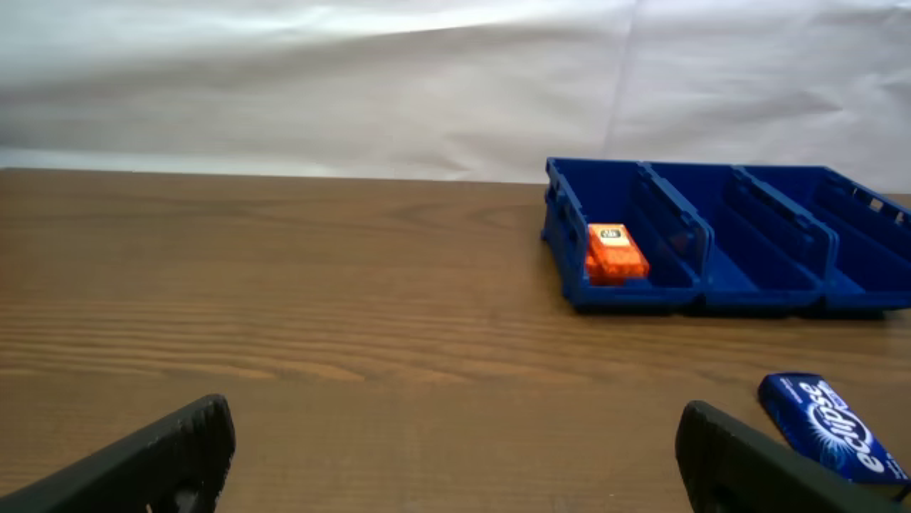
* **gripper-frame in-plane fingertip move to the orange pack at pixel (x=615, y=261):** Right: 4.8 inches / down: 3.8 inches.
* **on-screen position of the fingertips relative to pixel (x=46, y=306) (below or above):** Below.
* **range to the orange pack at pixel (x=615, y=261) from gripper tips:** 12.4 inches.
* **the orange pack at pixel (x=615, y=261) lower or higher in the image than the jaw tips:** Higher.
